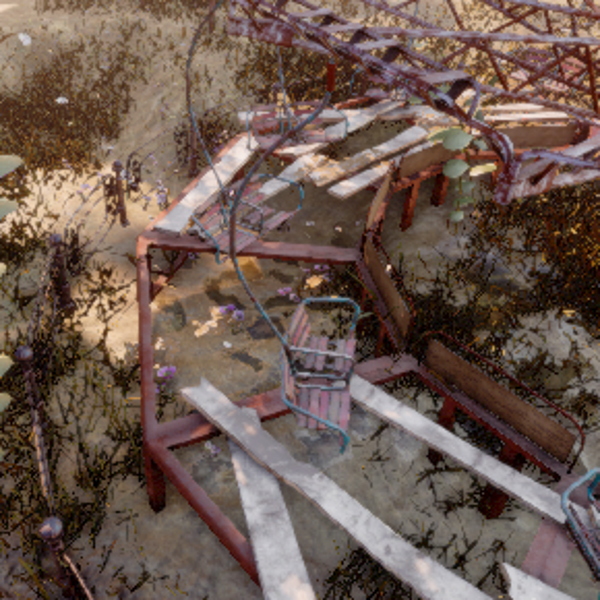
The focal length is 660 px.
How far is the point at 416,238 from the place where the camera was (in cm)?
992

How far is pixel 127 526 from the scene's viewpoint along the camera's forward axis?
565 cm

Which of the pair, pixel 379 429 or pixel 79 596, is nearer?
pixel 79 596

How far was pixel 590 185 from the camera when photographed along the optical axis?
10781 millimetres

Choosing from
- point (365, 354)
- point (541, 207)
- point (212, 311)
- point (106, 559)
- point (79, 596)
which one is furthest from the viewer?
point (541, 207)

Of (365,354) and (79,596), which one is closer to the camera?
(79,596)

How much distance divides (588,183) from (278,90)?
5477 millimetres

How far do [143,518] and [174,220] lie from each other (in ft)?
12.1

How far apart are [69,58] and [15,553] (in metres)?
10.7

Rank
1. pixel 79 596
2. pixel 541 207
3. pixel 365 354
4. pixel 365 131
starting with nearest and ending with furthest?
pixel 79 596
pixel 365 354
pixel 541 207
pixel 365 131

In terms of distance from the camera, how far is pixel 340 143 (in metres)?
11.6

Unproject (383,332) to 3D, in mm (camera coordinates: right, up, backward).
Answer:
(842, -341, -7018)

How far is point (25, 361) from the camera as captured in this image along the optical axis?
6160 millimetres

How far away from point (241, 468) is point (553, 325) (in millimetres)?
4639

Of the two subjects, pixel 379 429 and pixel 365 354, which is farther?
pixel 365 354

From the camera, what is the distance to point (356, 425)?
22.9 feet

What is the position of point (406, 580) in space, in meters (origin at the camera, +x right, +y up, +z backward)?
(0.72, -1.95, -4.66)

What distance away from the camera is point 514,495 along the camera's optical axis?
5.39 metres

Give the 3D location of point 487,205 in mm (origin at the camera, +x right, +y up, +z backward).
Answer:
(2632, 1342, -9747)

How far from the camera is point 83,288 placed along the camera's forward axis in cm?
893

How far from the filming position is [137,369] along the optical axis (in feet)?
25.2

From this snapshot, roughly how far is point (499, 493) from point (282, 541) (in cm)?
239

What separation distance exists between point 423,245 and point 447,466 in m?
3.95
